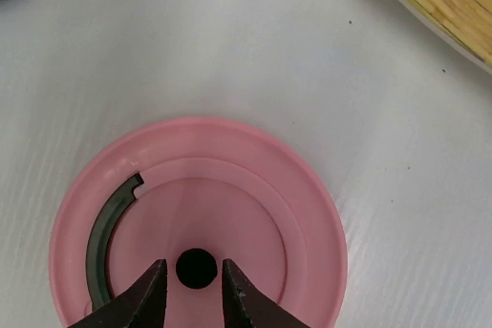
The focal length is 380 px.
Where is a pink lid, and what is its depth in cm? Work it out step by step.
Location: (225, 191)
Endpoints: (52, 236), (343, 236)
Apparent size = 343 - 52 = 291 px
True size: about 11.9 cm
Distance = focal length * true size / apparent size = 380 * 11.9 / 291 = 15.5 cm
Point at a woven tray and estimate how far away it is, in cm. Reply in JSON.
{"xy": [465, 12], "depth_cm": 13.6}
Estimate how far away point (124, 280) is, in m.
0.15
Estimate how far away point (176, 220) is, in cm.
15.2
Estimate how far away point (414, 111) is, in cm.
16.3
